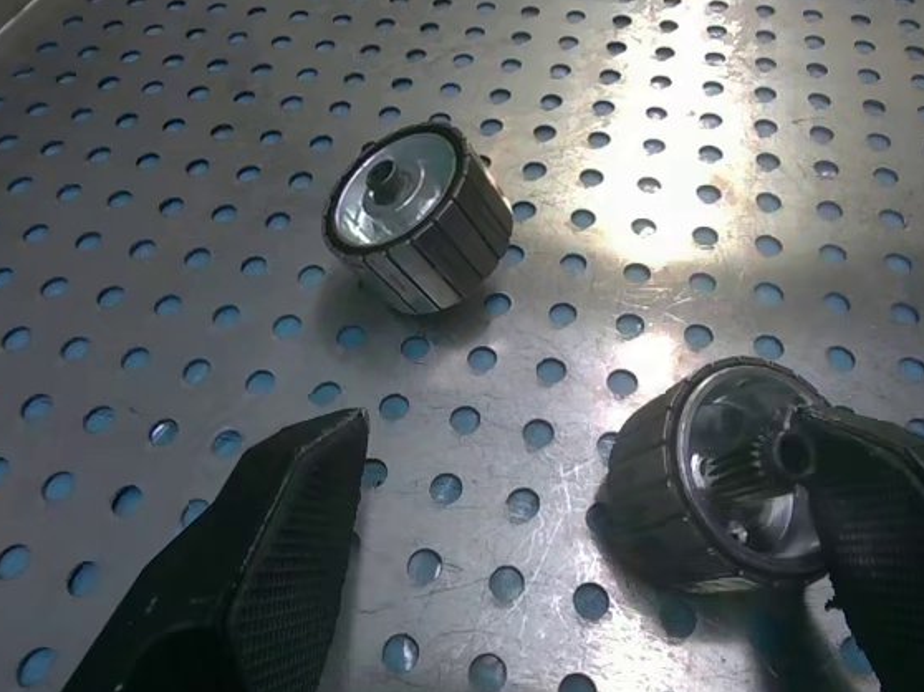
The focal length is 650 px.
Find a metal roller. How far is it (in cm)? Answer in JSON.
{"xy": [419, 222], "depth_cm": 12.1}
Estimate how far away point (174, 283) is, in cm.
15.1
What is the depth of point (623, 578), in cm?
11.2
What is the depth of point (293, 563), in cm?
7.3
